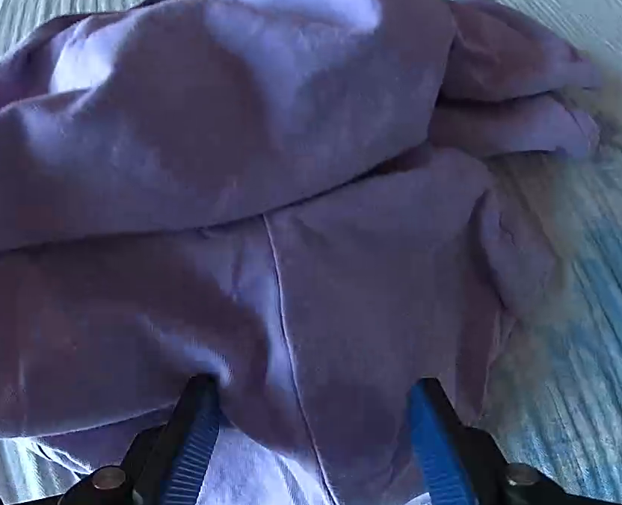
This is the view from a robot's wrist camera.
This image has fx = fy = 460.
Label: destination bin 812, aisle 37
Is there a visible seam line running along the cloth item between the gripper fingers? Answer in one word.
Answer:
Yes
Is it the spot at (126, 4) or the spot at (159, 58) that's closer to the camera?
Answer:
the spot at (159, 58)
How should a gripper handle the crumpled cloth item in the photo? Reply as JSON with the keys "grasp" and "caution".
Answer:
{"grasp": "pinch a raised fold between the two fingers and lift slowly", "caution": "avoid catching or pulling the surface underneath"}
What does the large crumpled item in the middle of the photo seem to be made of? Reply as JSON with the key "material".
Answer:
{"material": "soft fabric"}
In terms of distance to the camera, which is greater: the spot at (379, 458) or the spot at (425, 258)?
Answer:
the spot at (425, 258)
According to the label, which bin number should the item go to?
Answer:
Bin 812
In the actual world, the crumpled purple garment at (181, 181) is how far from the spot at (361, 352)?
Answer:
68 mm
